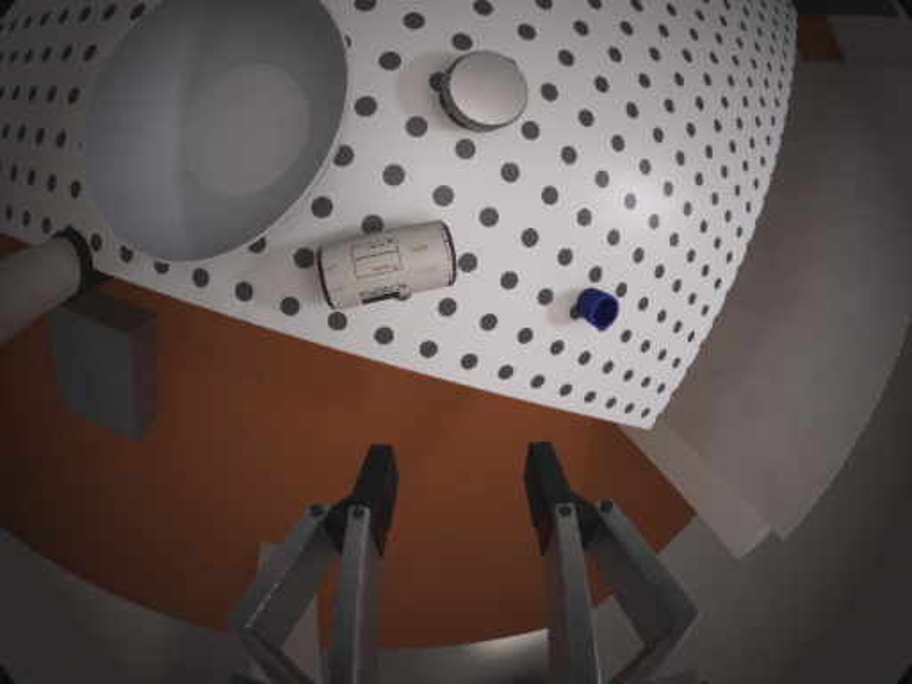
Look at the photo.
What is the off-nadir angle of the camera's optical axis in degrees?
29°
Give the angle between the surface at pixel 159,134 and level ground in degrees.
55°
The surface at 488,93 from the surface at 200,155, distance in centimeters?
29.2 cm
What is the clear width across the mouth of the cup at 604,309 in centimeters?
3.9 cm
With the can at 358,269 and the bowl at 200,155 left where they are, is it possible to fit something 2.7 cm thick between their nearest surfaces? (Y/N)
Y
